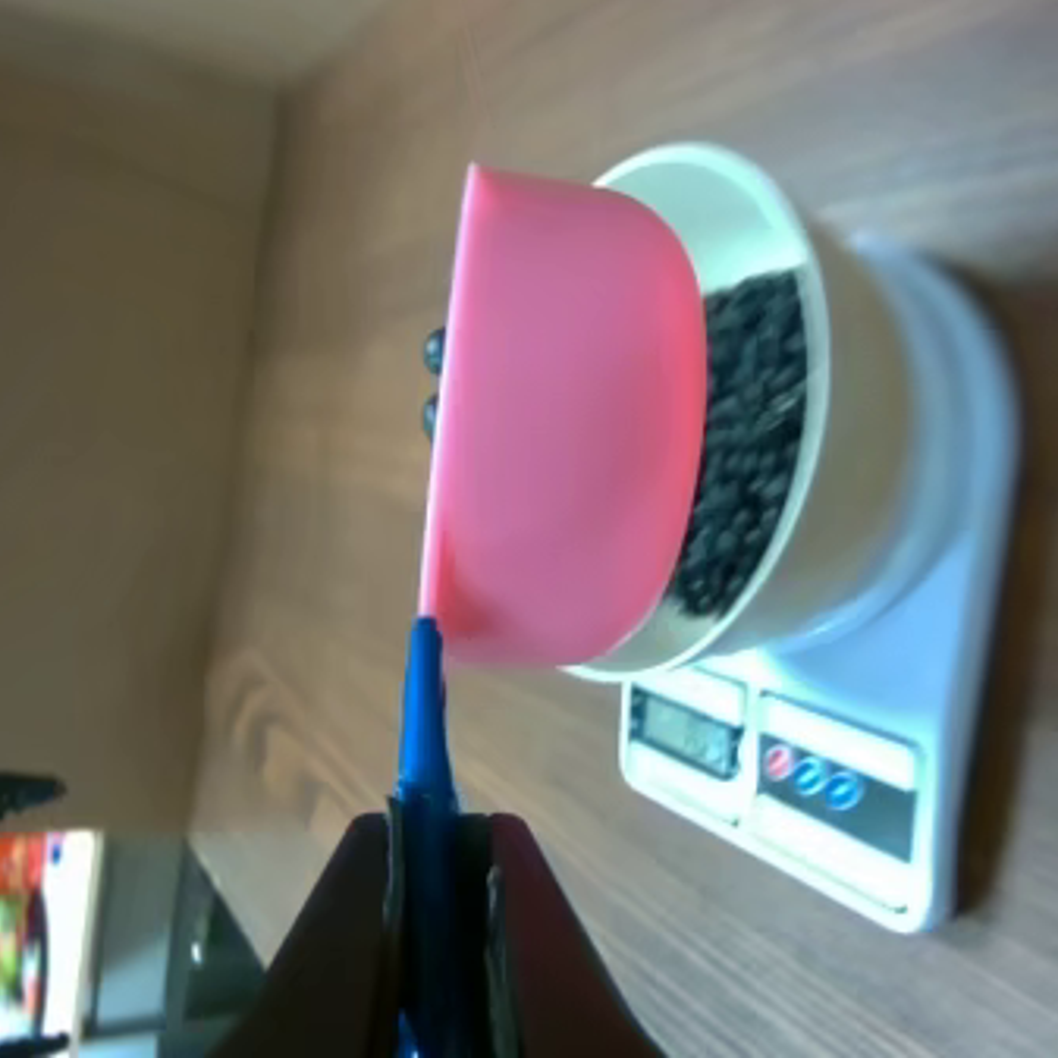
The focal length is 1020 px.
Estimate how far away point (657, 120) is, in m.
0.487
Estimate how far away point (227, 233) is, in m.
1.032
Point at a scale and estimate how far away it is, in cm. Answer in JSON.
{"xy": [802, 739], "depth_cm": 34.7}
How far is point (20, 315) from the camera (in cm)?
95.8
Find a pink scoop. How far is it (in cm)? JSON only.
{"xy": [576, 576], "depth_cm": 13.2}
